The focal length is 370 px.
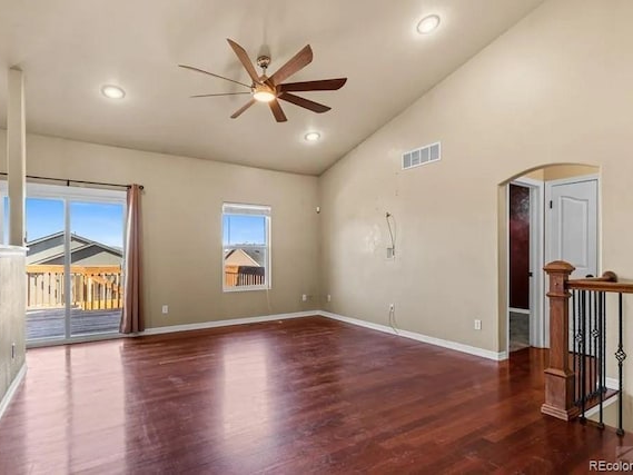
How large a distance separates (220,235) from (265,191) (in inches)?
46.4

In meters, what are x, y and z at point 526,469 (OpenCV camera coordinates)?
(1.21, 1.34, 2.16)

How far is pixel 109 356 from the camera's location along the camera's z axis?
14.3 feet

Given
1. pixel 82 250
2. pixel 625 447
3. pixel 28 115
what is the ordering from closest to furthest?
pixel 625 447 < pixel 28 115 < pixel 82 250

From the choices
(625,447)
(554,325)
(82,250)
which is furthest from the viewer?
(82,250)

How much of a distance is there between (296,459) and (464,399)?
5.45 ft

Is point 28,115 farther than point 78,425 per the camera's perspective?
Yes

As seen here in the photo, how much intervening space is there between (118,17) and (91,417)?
336cm

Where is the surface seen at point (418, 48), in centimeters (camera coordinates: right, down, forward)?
(116, -215, 422)

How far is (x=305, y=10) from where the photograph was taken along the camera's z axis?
3478 mm

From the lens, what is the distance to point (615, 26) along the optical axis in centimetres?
342

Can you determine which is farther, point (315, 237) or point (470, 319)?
point (315, 237)

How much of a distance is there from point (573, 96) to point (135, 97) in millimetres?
4710

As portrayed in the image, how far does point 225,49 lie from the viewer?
377 centimetres

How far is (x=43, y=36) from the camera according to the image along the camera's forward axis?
328cm

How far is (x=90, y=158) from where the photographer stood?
5.15m

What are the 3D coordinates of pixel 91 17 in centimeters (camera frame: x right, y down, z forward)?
(-197, -193, 316)

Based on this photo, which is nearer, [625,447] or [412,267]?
[625,447]

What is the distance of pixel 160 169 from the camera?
5.68m

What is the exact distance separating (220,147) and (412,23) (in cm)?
326

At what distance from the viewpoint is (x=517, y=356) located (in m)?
4.52

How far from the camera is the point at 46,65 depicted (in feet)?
11.9

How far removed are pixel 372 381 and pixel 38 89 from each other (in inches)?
186
